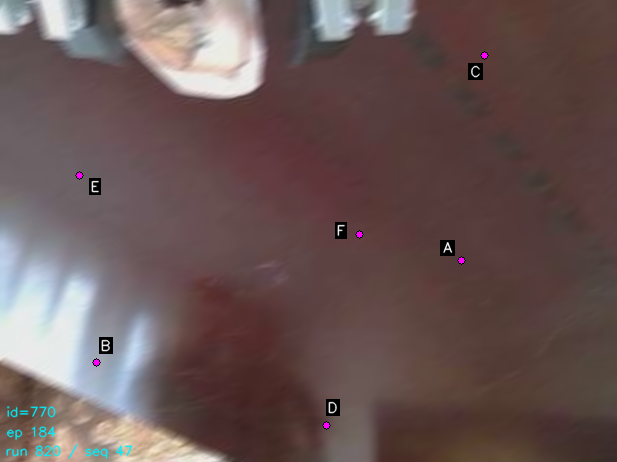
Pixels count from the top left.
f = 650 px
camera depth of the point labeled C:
224 mm
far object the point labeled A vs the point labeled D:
The point labeled D
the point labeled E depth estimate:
282 mm
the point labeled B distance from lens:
437 mm
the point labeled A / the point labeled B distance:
259 mm
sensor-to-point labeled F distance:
309 mm
